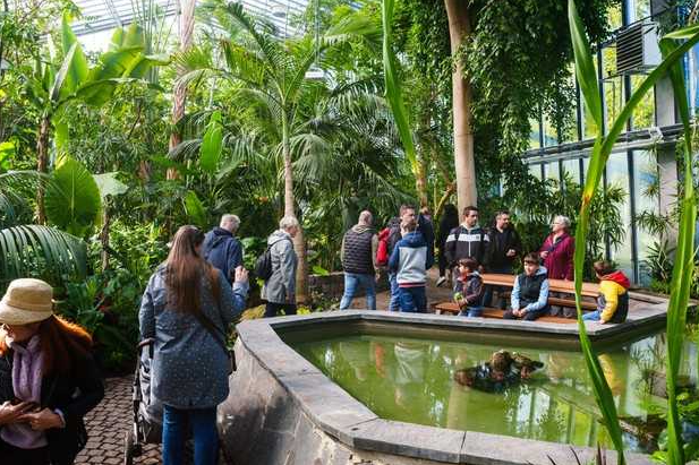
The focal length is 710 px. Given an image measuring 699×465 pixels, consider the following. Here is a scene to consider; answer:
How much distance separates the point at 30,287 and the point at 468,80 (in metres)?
8.39

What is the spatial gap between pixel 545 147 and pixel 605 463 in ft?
42.8

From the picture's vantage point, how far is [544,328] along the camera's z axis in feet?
17.9

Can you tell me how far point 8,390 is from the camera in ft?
8.79

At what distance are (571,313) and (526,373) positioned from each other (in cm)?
286

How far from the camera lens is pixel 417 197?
13005mm

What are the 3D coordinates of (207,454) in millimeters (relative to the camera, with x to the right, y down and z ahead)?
(-723, 1133, 3593)

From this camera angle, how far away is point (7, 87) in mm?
9101

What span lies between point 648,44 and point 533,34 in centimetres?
310

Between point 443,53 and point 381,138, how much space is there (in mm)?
1856

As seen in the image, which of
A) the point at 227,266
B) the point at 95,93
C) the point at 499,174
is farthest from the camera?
the point at 499,174

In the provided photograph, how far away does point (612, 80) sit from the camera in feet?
41.0

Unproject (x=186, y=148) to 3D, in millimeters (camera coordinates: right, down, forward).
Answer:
(-2693, -1384, 11578)

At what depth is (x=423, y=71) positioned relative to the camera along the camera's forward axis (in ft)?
38.0

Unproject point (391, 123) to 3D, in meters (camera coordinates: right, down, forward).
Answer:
(0.67, -1.75, 11.47)

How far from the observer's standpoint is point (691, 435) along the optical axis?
2298 mm

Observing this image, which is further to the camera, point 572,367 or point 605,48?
point 605,48

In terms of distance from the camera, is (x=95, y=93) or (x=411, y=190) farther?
(x=411, y=190)

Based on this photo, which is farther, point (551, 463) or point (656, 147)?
point (656, 147)

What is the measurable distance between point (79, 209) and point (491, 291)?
461 cm

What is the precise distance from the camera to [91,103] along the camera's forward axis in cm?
808

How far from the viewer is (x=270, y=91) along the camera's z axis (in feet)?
34.0

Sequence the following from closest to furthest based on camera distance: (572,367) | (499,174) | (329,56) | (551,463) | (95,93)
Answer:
1. (551,463)
2. (572,367)
3. (95,93)
4. (329,56)
5. (499,174)
